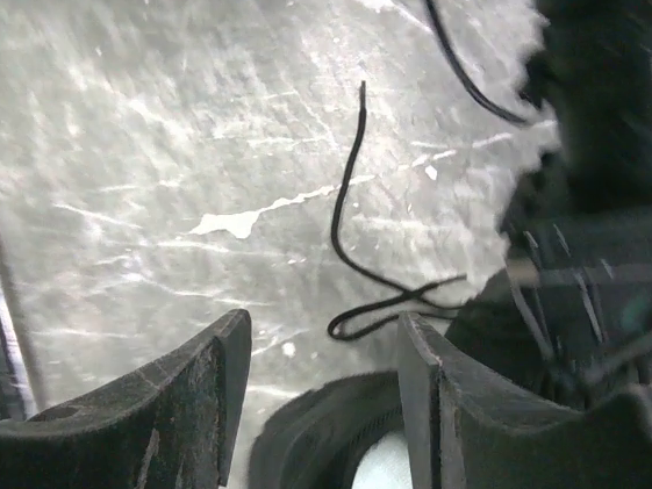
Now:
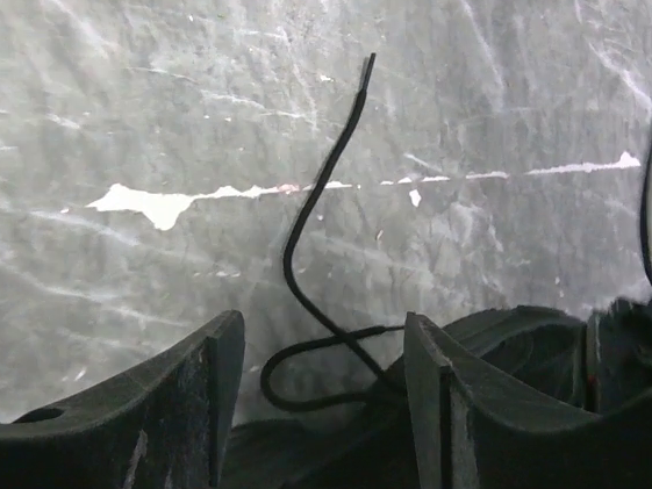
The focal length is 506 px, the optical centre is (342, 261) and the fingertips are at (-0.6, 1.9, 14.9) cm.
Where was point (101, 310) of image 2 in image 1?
[213, 302]
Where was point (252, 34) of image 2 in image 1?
[273, 97]
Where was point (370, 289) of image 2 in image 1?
[416, 251]
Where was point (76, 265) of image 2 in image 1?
[191, 273]
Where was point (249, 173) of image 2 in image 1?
[293, 186]
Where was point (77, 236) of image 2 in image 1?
[188, 253]
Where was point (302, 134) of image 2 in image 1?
[325, 149]
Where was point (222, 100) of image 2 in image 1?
[263, 143]
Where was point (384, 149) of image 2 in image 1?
[393, 143]
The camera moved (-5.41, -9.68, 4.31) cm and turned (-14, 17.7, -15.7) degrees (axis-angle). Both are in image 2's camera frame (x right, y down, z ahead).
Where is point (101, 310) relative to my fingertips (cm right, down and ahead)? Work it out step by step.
Same point in image 1: (213, 302)
Lens distortion: small
Corrected for the turn = (213, 302) rotated by (14, -17.7, 15.7) degrees = (33, 108)
Parallax in y = 108 − 310 = -202 px
Pixels from centre = 108 − 261 = -153 px
Depth = (focal length × move down − pixels from centre × move ahead) / parallax = (506 × (-9.68) − (-153) × 4.31) / (-202) = (-4898.08 − (-659.43)) / (-202) = -4238.65 / (-202) = 21.0 cm
Right of the camera = (x − centre x) × depth / focal length = (101 − 342) × 21.0 / 506 = -10.0 cm
Down from the camera = (y − centre y) × depth / focal length = (310 − 261) × 21.0 / 506 = 2.0 cm
Offset = (right, down, depth) − fingertips = (-10.0, 2.0, 21.0) − (-0.6, 1.9, 14.9) = (-9.4, 0.1, 6.1) cm
Between the fingers? no
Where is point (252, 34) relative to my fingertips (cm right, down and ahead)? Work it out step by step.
Same point in image 1: (273, 97)
Lens distortion: small
Corrected for the turn = (273, 97) rotated by (14, -17.7, 15.7) degrees = (161, -117)
Parallax in y = -117 − 34 = -151 px
Pixels from centre = -117 − 261 = -378 px
Depth = (focal length × move down − pixels from centre × move ahead) / parallax = (506 × (-9.68) − (-378) × 4.31) / (-151) = (-4898.08 − (-1629.18)) / (-151) = -3268.9 / (-151) = 21.6 cm
Right of the camera = (x − centre x) × depth / focal length = (252 − 342) × 21.6 / 506 = -3.8 cm
Down from the camera = (y − centre y) × depth / focal length = (34 − 261) × 21.6 / 506 = -9.7 cm
Offset = (right, down, depth) − fingertips = (-3.8, -9.7, 21.6) − (-0.6, 1.9, 14.9) = (-3.2, -11.6, 6.7) cm
Between the fingers? no
